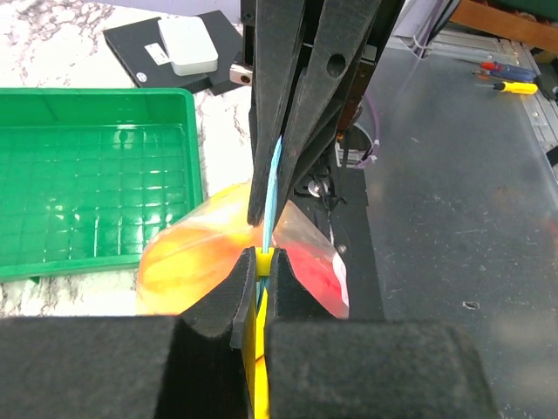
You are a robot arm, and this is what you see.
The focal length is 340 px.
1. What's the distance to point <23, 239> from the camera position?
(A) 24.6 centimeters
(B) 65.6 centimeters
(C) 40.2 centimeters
C
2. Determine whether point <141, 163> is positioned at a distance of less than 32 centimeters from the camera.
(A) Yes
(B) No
B
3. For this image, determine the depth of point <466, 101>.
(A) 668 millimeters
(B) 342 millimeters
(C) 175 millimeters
A
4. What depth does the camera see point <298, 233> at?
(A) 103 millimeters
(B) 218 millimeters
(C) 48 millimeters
B
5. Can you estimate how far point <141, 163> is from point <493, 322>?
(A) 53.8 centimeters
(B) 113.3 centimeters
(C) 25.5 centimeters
A
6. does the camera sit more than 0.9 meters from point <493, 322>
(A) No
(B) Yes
A
